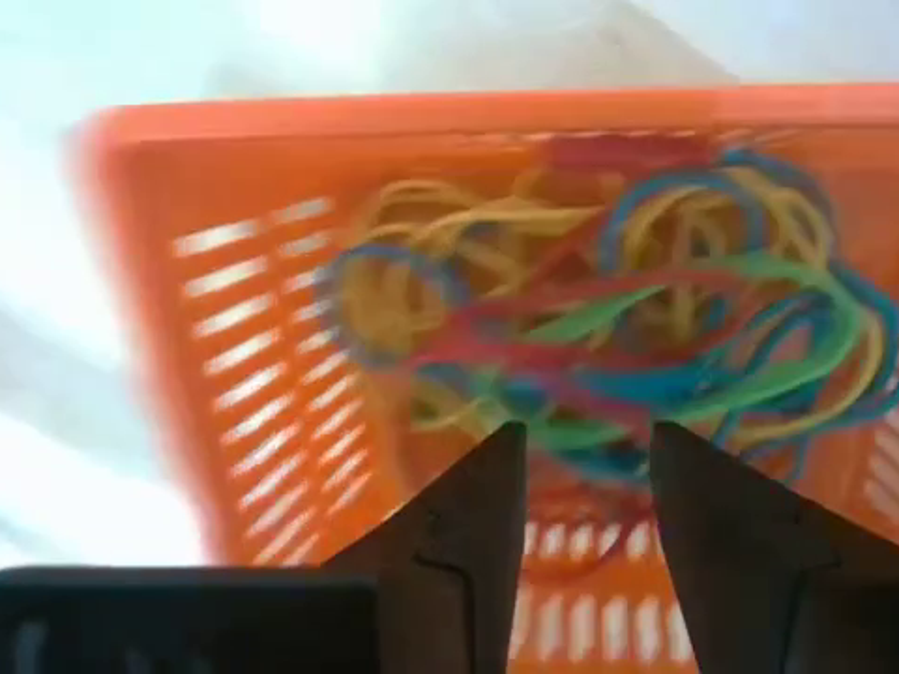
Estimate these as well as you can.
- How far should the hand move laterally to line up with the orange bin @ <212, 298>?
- That's 2.5 in to the left.
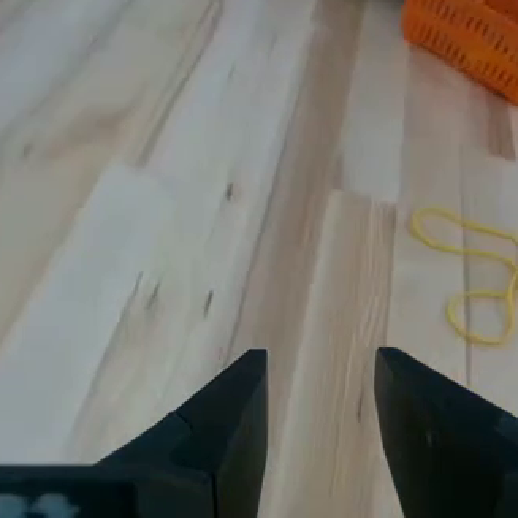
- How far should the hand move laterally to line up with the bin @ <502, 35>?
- That's 6.3 in to the right.
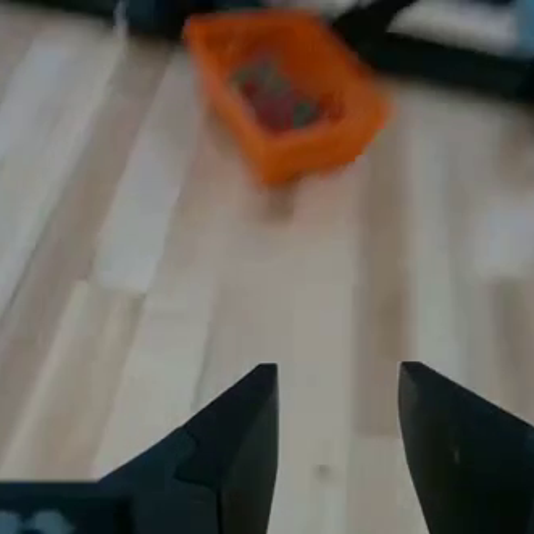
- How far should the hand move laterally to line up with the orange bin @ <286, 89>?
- That's 0.8 in to the left.
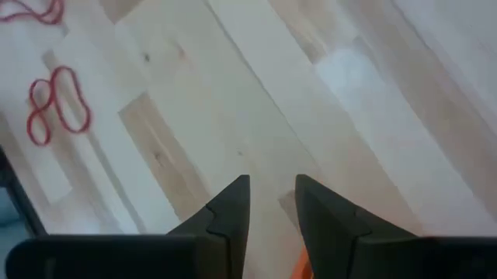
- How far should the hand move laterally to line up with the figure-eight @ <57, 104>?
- That's 8.3 in to the left.
